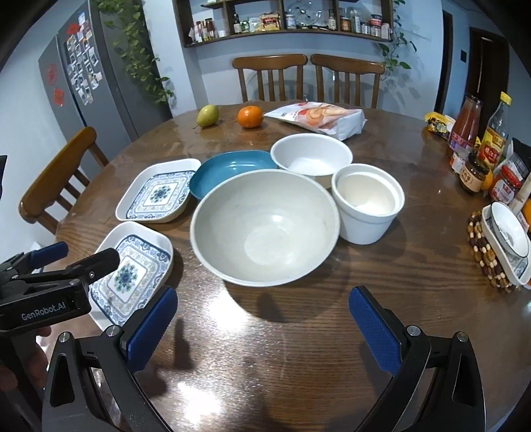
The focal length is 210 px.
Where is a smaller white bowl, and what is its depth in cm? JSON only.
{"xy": [316, 156], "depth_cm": 30.9}
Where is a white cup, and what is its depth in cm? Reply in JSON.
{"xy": [369, 198], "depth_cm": 23.3}
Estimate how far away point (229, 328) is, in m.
0.18
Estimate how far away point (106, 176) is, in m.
0.42
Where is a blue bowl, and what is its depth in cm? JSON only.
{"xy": [222, 167], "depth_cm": 33.2}
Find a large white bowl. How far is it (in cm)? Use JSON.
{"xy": [266, 227], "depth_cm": 23.9}
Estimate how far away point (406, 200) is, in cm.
25.5
